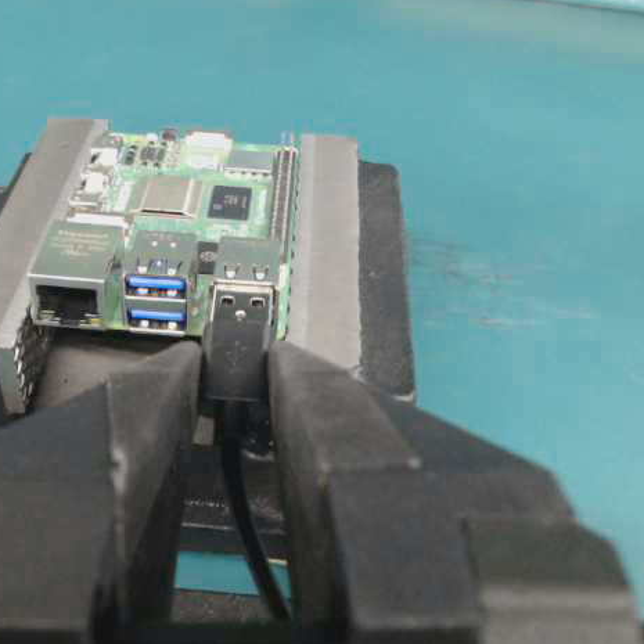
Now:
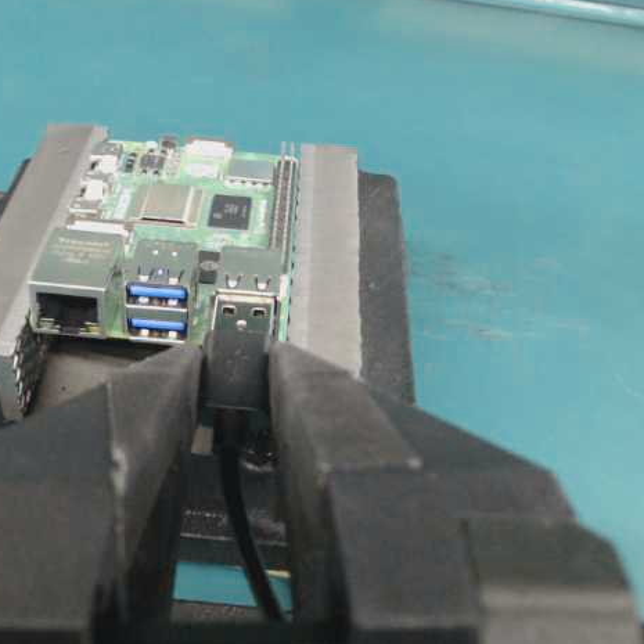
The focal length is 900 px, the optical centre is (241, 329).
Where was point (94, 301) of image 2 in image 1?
[94, 292]
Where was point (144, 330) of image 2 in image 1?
[144, 321]
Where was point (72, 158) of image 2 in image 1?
[73, 152]
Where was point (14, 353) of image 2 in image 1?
[15, 345]
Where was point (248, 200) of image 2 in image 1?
[248, 190]
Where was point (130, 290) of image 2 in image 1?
[129, 281]
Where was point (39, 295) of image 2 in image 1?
[39, 288]
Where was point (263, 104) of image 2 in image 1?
[264, 96]
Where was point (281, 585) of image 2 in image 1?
[283, 573]
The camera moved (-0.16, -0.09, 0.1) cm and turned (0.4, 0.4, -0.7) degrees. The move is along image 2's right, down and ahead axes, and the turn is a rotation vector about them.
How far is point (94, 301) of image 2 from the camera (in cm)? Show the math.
Match in image 1: (94, 292)
Lens distortion: small
With the camera's turn undone = (94, 292) rotated by (-0.4, -0.4, 0.7) degrees = (88, 296)
Parallax in x = 88 − 94 = -6 px, too small to triangulate
Depth ≈ 19.6 cm
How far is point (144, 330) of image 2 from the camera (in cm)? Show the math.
Match in image 1: (144, 321)
Lens distortion: small
With the camera's turn undone = (144, 321) rotated by (-0.4, -0.4, 0.7) degrees = (138, 326)
Parallax in x = 138 − 144 = -6 px, too small to triangulate
Depth ≈ 19.4 cm
